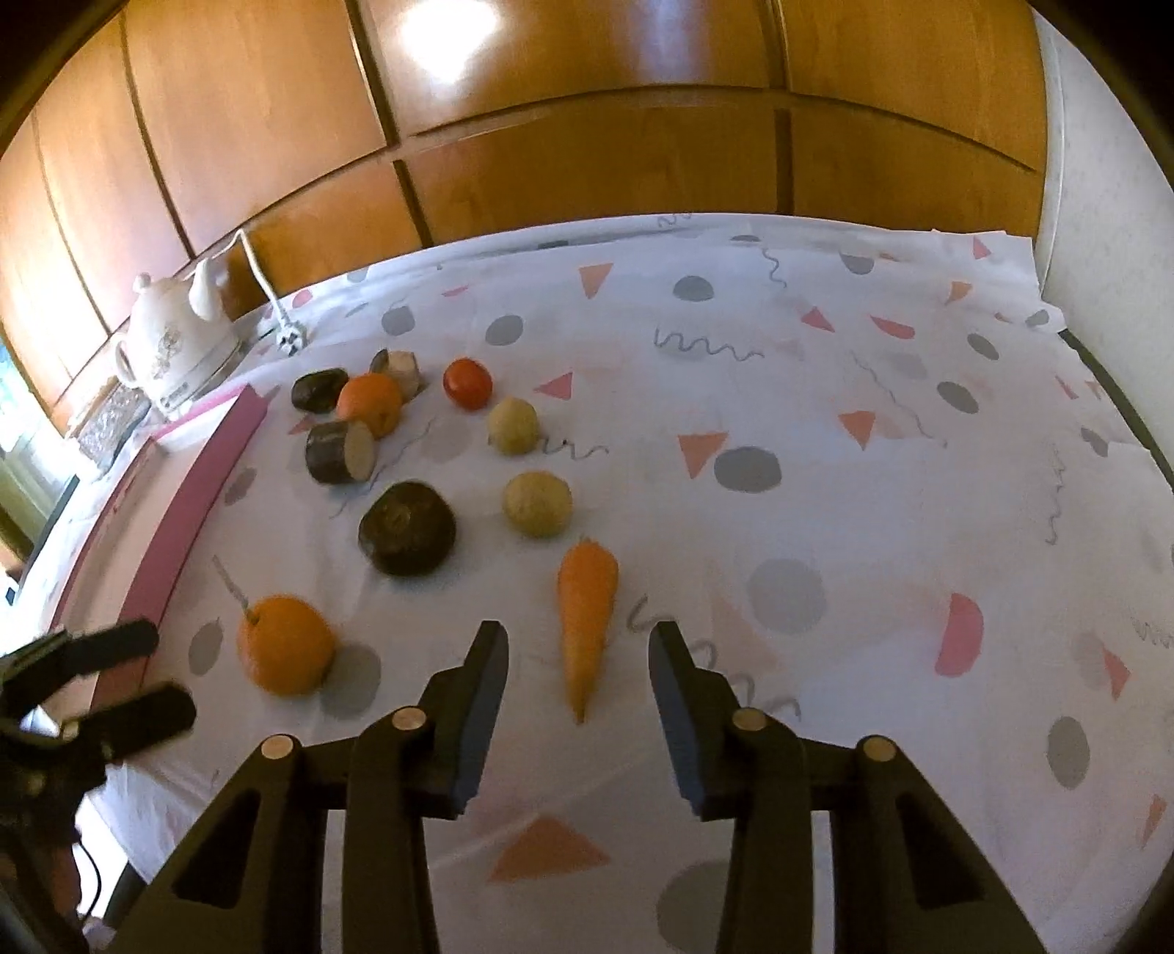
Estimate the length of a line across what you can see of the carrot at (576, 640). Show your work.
Actual span ≈ 5.5 cm
Edge pixels: (565, 700), (595, 541)
Span in the image = √((595 − 565)² + (700 − 541)²) = 162 px
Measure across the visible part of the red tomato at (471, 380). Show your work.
Actual span ≈ 2.7 cm
Edge pixels: (452, 401), (485, 367)
Span in the image = √((485 − 452)² + (401 − 367)²) = 47 px
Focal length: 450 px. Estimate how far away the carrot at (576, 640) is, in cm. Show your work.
Depth = focal length × actual span ÷ span in the image = 450 × 5.5 ÷ 162 = 15.3 cm
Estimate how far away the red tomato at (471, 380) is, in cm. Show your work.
Depth = focal length × actual span ÷ span in the image = 450 × 2.7 ÷ 47 = 25.9 cm
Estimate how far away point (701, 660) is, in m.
0.137
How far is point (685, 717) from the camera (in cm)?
8.1
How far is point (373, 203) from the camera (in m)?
0.380
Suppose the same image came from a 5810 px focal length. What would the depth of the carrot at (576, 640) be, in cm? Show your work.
Depth = focal length × actual span ÷ span in the image = 5810 × 5.5 ÷ 162 = 197.3 cm
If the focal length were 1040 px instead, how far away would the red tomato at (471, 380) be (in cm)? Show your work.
Depth = focal length × actual span ÷ span in the image = 1040 × 2.7 ÷ 47 = 59.7 cm
